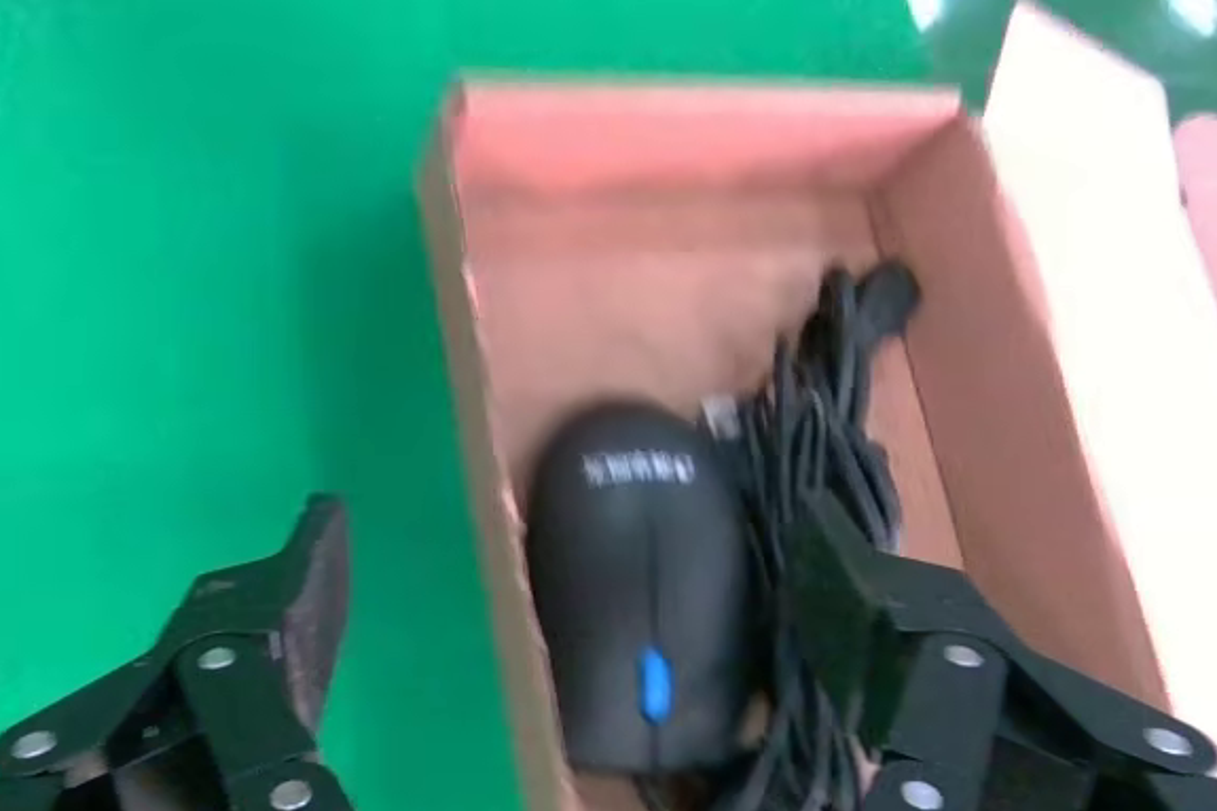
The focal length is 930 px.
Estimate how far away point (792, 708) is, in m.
0.259
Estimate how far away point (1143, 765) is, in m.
0.092
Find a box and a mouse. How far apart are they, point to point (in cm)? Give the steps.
Box: pixel (1124, 426), depth ≈ 35.4 cm
Mouse: pixel (638, 521), depth ≈ 25.5 cm
Difference across the image ≈ 20.5 cm
Depth difference = 35.4 - 25.5 = 9.9 cm
Distance = √(difference across the image² + depth difference²) = √(20.5² + 9.9²) = 22.8 cm
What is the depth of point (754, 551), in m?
0.271
